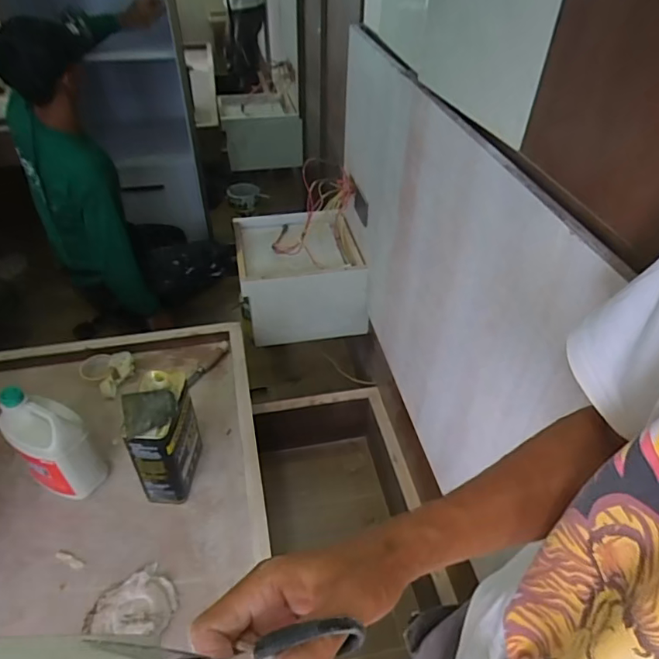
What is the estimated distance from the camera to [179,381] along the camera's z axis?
1008 millimetres

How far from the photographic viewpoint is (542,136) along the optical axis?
25.51 inches

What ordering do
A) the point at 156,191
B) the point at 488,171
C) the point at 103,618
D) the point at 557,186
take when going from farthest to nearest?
the point at 156,191
the point at 103,618
the point at 488,171
the point at 557,186

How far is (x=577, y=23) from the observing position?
1.883ft

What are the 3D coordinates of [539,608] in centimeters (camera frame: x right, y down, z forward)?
(13.8, 18.4, 32.8)

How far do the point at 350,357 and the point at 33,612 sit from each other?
1.187m

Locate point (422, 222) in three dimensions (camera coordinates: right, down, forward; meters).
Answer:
(0.182, -0.211, 0.976)

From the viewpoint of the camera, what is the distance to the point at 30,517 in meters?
1.047

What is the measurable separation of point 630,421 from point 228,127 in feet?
7.387

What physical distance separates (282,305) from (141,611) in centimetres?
84.1

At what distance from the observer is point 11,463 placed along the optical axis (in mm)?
1131

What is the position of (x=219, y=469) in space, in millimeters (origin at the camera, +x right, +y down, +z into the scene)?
(-252, 322, 1145)

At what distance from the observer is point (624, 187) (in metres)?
0.533

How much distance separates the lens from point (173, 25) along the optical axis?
4.214 feet

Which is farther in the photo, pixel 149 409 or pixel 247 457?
pixel 247 457

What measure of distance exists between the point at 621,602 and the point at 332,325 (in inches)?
52.01

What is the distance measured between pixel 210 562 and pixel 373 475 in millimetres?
678

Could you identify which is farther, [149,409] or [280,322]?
[280,322]

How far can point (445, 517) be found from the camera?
324 mm

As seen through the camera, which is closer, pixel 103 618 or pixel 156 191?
pixel 103 618

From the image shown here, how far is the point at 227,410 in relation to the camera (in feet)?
4.086

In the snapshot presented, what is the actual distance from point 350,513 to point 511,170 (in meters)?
1.067

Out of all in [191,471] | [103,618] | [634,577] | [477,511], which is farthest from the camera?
[191,471]
